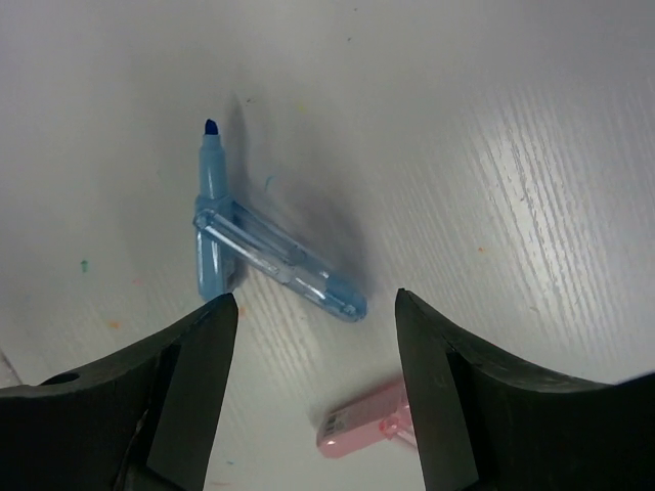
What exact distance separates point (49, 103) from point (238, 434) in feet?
0.615

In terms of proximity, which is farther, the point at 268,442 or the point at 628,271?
the point at 268,442

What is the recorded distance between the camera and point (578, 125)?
6.20 inches

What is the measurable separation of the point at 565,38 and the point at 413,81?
58 mm

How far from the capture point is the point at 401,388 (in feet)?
0.621

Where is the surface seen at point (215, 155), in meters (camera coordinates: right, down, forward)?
(-0.047, -0.038, 0.166)

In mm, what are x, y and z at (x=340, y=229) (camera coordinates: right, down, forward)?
(5, -8, 181)

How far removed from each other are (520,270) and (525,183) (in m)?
0.037

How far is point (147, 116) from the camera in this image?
181mm

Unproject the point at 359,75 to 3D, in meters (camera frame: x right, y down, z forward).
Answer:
(0.012, -0.071, 0.165)

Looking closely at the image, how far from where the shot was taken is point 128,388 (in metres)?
0.071

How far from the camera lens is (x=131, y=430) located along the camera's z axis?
7.2 cm

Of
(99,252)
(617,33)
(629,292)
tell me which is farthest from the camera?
(99,252)

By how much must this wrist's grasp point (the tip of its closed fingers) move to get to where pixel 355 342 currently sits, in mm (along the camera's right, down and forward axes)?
(18, 25, 44)

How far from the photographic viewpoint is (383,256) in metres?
0.181

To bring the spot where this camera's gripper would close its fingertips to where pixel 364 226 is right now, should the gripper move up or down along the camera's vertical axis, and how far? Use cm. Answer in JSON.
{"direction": "up", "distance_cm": 2.9}

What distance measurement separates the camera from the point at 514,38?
0.504ft

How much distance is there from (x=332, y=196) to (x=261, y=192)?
3.2 centimetres

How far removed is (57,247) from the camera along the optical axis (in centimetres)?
20.3

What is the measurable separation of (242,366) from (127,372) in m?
0.133

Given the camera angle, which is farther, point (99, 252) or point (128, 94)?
point (99, 252)

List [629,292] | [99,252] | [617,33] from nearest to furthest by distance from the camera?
[617,33], [629,292], [99,252]

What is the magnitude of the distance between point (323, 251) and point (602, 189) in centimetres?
11.8

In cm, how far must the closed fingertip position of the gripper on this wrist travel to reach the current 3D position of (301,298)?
4.3

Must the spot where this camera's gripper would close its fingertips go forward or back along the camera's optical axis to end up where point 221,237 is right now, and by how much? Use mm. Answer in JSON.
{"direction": "forward", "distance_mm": 21}

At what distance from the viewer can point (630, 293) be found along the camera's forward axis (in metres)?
0.170

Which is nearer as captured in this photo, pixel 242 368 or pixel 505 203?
pixel 505 203
